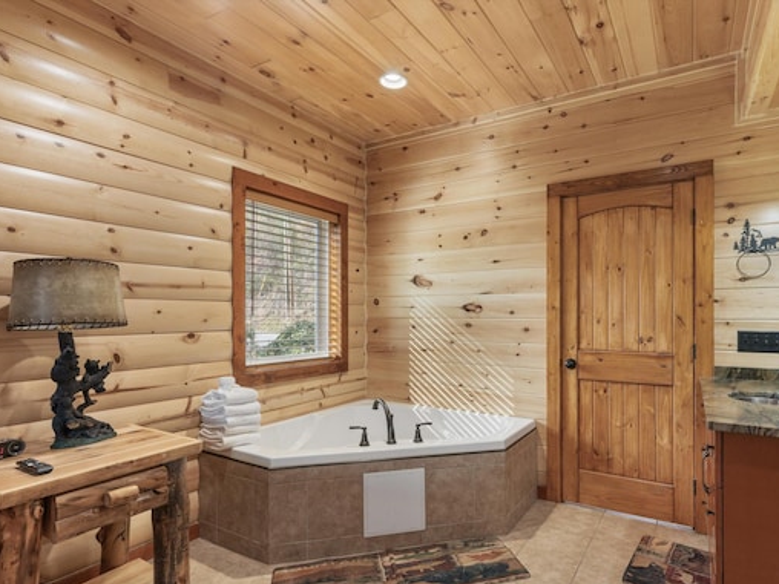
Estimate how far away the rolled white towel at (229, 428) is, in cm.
252.5
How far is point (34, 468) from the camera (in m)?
1.534
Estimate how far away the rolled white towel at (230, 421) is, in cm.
253.9
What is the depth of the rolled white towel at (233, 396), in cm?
254.9
